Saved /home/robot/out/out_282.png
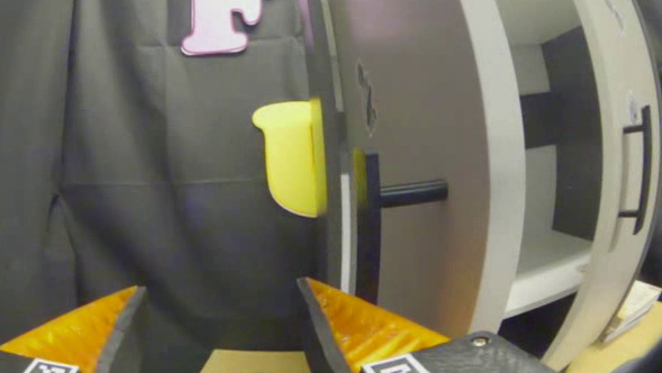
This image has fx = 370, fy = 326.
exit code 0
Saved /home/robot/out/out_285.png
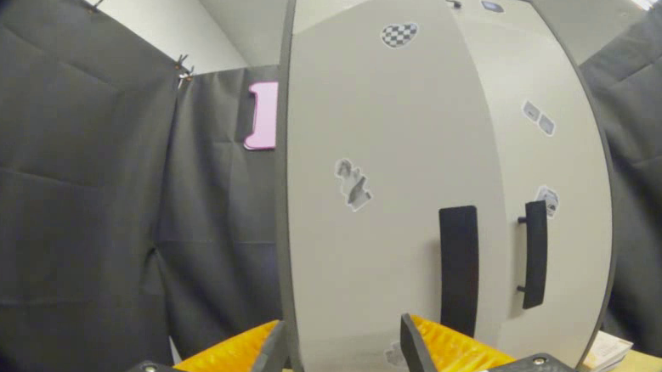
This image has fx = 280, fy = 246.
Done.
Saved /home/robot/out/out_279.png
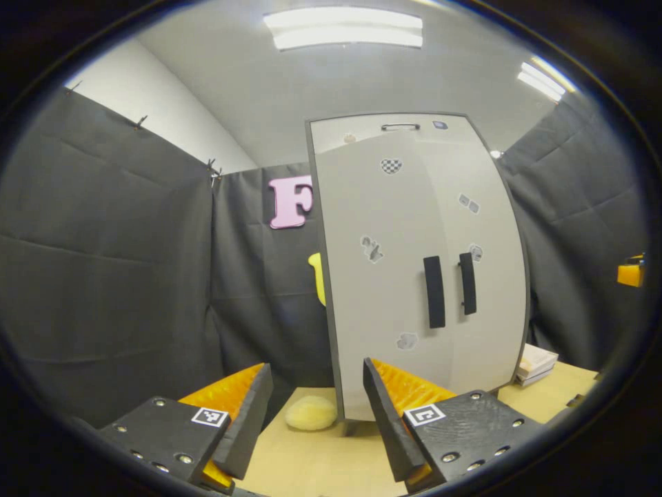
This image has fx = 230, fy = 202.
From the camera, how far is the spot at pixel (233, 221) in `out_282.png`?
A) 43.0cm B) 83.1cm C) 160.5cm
B
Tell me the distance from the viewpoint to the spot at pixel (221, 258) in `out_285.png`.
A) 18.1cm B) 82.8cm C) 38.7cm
B
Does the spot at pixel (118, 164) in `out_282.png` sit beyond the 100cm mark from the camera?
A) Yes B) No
B
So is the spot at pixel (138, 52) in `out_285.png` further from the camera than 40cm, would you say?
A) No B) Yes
B
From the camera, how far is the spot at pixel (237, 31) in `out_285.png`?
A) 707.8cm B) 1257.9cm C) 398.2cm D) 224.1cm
D
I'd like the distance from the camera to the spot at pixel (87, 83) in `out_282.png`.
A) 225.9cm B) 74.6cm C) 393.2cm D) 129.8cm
B
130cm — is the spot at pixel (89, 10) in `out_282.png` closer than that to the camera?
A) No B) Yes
B
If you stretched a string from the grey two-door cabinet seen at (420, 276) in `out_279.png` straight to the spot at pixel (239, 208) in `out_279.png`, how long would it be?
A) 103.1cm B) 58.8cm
A
